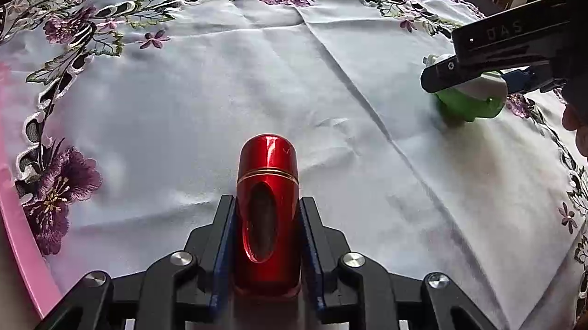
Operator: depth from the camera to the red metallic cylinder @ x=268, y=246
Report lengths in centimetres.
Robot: 9.2 centimetres
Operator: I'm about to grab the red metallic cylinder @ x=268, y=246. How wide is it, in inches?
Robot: 0.8 inches
